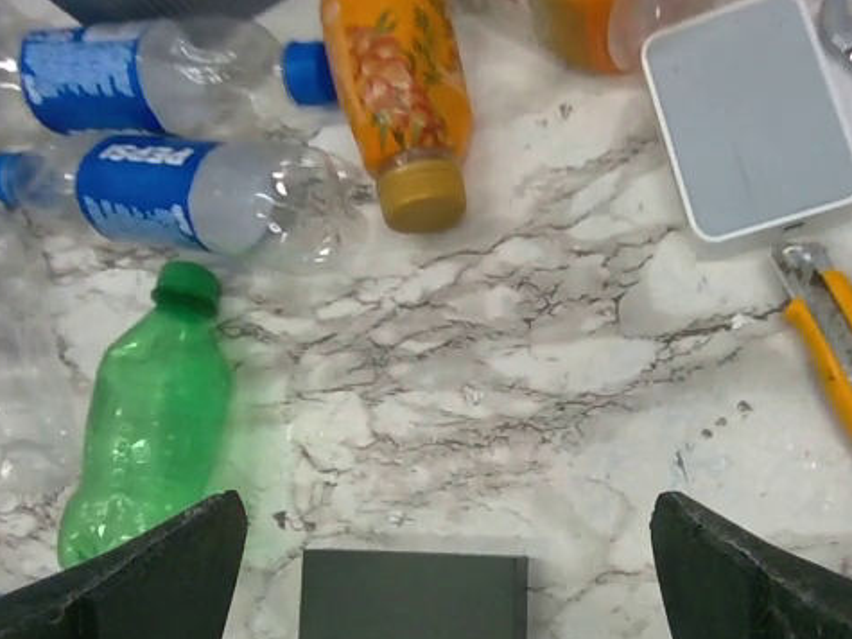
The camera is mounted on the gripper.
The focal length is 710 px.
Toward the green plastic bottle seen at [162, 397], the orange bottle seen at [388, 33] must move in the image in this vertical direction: down.
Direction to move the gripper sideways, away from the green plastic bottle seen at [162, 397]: right.
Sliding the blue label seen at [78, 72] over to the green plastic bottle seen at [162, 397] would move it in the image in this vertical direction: down.
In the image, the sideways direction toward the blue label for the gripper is left.
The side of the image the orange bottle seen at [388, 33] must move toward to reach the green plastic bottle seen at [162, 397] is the left.
